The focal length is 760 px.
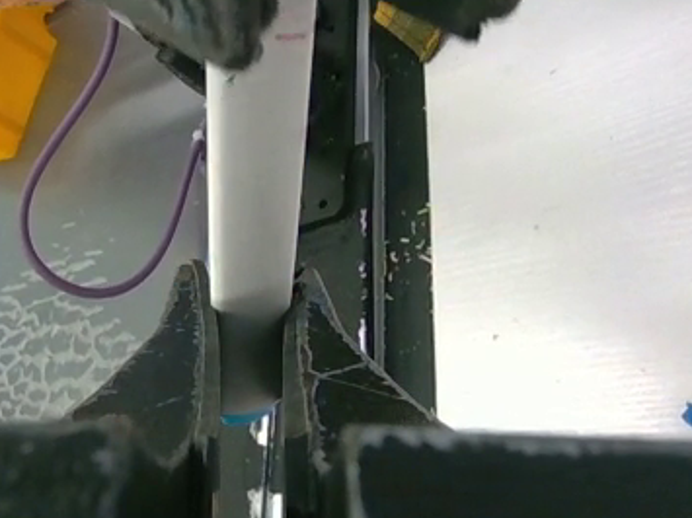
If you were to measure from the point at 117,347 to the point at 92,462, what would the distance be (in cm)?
52.6

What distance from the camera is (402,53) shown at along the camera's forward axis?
491 mm

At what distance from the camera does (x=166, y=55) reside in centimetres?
41.1

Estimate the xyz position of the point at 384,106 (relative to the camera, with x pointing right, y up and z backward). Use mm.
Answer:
(24, 98, -485)

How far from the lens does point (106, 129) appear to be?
66.0 cm

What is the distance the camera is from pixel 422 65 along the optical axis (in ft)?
1.57

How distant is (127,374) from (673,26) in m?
0.38

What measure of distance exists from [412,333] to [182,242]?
0.20 metres

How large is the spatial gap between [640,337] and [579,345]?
2.6cm

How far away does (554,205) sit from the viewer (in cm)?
39.0

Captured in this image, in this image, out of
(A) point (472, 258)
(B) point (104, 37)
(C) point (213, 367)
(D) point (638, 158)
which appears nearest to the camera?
(C) point (213, 367)

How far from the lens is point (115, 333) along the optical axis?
54.2cm

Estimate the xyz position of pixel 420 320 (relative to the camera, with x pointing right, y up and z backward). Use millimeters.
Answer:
(38, -32, -414)

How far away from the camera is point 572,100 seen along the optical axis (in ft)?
1.33

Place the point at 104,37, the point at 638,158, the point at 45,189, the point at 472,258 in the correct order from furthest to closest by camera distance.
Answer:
the point at 104,37 → the point at 45,189 → the point at 472,258 → the point at 638,158

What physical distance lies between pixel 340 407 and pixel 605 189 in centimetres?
32.4

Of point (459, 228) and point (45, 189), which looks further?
point (45, 189)

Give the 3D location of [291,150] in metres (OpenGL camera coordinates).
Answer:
(-0.007, 0.014, -0.098)

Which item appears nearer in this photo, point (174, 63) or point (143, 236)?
point (174, 63)

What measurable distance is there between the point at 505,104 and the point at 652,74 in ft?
0.25

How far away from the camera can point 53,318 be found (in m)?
0.59

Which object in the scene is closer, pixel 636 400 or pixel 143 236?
pixel 636 400

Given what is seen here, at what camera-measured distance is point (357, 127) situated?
1.587 ft
